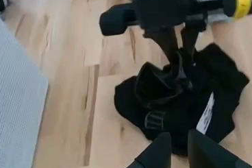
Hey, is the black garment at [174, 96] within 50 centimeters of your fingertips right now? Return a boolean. True
